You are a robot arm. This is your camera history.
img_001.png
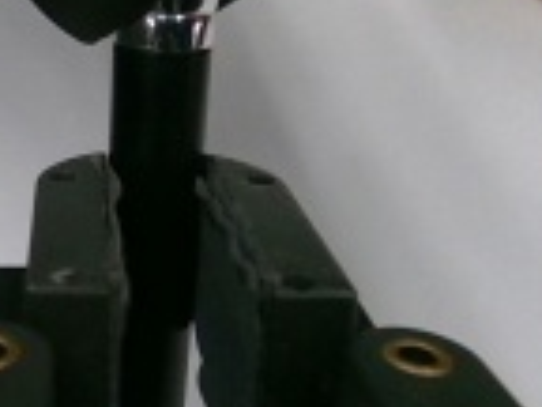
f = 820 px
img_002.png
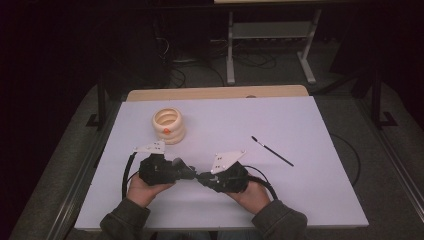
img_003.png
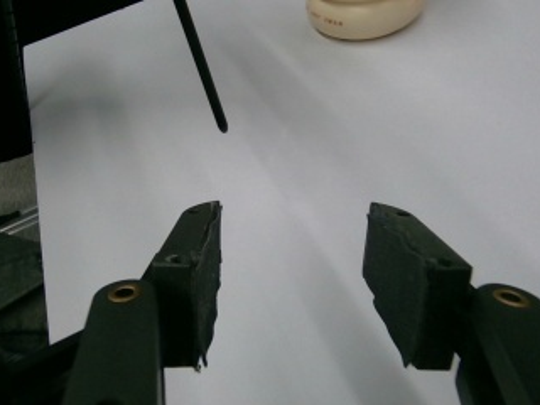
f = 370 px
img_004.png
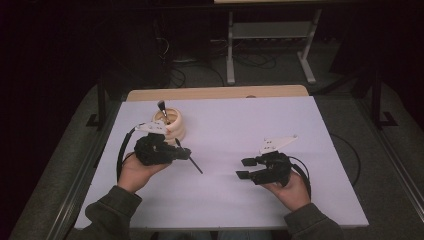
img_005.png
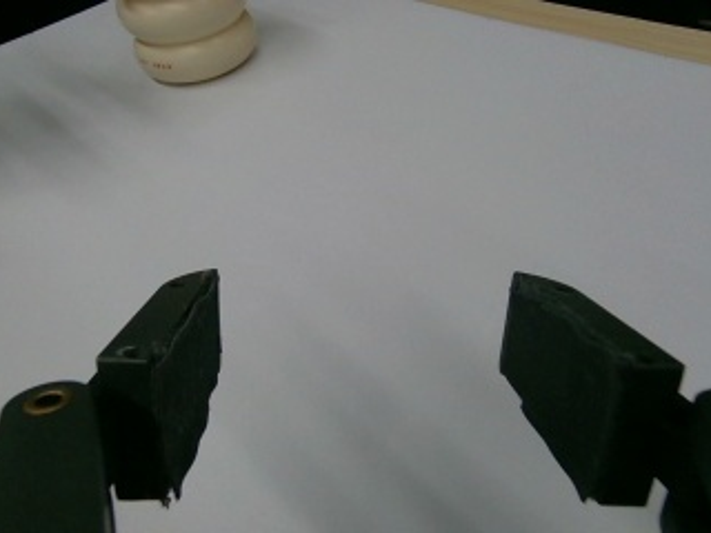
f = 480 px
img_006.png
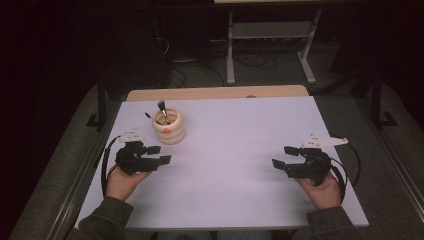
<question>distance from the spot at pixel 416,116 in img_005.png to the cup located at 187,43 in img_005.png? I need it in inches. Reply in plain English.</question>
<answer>My estimate is 7.2 in.</answer>
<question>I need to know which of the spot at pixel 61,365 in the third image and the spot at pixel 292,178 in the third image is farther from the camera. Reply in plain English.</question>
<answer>The spot at pixel 292,178 in the third image lies farther out.</answer>
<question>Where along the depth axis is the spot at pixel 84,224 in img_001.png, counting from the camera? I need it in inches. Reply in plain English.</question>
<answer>About 3.2 in from the camera.</answer>
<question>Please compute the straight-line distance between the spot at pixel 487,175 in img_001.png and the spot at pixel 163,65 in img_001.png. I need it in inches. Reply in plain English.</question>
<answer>That's roughly 6.5 in.</answer>
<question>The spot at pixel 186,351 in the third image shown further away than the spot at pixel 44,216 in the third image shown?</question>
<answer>no</answer>
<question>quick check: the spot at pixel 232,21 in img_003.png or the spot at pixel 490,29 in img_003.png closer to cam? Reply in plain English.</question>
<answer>The spot at pixel 490,29 in img_003.png is closer.</answer>
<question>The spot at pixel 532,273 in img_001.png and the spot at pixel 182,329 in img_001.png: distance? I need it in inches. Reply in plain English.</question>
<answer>It's about 5.8 in.</answer>
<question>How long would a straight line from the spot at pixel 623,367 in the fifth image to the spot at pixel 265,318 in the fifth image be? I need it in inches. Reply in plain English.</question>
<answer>Approximately 6.8 in.</answer>
